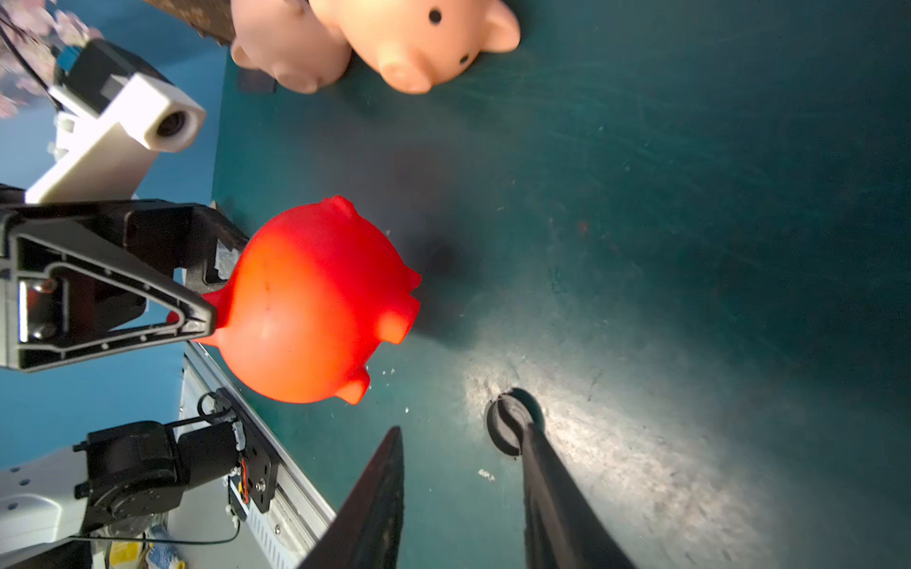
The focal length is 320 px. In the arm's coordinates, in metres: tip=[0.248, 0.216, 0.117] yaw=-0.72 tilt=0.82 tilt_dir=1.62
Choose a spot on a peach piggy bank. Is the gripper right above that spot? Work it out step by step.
Peach piggy bank: pixel (419, 40)
Where the gripper would land: (572, 378)
Gap right in the image ≈ -0.067 m
Gap up in the image ≈ 0.185 m
Image right, in the arm's axes = (cos(yaw), sin(yaw)) = (cos(-0.72), sin(-0.72)) = (0.752, -0.659)
Image up, in the arm's axes = (-sin(yaw), cos(yaw)) = (0.659, 0.752)
Move = gap right × image right + gap up × image up = -0.067 × (0.752, -0.659) + 0.185 × (0.659, 0.752) = (0.072, 0.183) m
Target = tip + move = (0.248, 0.216) + (0.072, 0.183) = (0.320, 0.399) m
Distance to move = √(0.072² + 0.183²) = 0.197 m
Lined up (within 0.02 m)? 0.197 ≥ 0.02, so no
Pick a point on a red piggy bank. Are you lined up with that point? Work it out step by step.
Red piggy bank: pixel (314, 299)
Where the gripper would land: (572, 378)
Gap right in the image ≈ -0.092 m
Gap up in the image ≈ 0.041 m
Image right, in the arm's axes = (cos(yaw), sin(yaw)) = (cos(-0.72), sin(-0.72)) = (0.752, -0.659)
Image up, in the arm's axes = (-sin(yaw), cos(yaw)) = (0.659, 0.752)
Move = gap right × image right + gap up × image up = -0.092 × (0.752, -0.659) + 0.041 × (0.659, 0.752) = (-0.042, 0.091) m
Target = tip + move = (0.248, 0.216) + (-0.042, 0.091) = (0.206, 0.307) m
Distance to move = √((-0.042)² + 0.091²) = 0.100 m
Lined up (within 0.02 m)? 0.100 ≥ 0.02, so no
